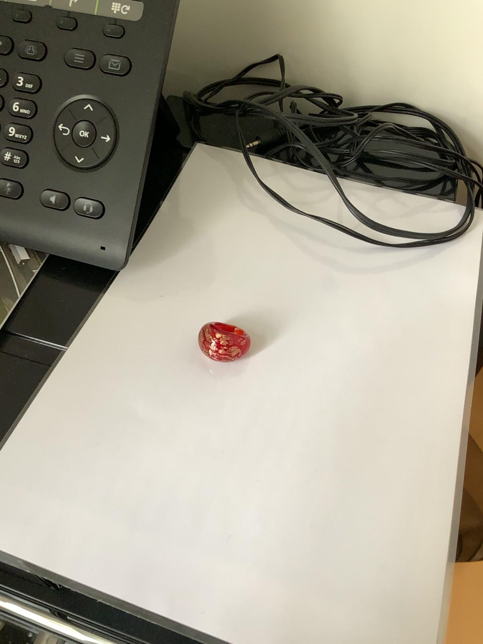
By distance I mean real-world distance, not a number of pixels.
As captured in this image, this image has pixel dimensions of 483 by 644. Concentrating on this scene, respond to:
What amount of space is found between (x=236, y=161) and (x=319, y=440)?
0.73 feet

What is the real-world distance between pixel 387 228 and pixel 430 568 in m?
0.21

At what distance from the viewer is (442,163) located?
0.39 meters

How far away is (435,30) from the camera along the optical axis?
383mm

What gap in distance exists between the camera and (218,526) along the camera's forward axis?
0.24 m

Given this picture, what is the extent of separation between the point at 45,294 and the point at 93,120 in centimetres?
11

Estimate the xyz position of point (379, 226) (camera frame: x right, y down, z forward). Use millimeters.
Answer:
(92, -59, 357)

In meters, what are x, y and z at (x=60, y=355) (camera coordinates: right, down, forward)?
(-0.10, 0.02, 0.30)

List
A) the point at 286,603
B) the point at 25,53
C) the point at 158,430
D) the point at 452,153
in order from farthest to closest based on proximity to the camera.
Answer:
the point at 452,153
the point at 25,53
the point at 158,430
the point at 286,603

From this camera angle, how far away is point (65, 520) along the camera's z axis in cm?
24

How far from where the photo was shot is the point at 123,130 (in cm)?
31

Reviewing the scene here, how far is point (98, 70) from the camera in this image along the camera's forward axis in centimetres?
31

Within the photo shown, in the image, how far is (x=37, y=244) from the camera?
0.34 m

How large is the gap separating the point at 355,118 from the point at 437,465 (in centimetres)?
28

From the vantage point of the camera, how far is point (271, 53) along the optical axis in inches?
17.6

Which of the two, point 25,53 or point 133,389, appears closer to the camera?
point 133,389

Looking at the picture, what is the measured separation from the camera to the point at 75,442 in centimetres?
27

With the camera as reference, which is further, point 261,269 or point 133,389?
point 261,269

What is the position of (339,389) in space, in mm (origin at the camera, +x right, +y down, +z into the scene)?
(52, 39, 283)

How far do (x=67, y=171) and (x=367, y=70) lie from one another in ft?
0.82

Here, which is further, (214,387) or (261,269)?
(261,269)

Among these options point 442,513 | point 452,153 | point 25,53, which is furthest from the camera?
point 452,153

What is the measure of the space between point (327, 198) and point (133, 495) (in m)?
0.24
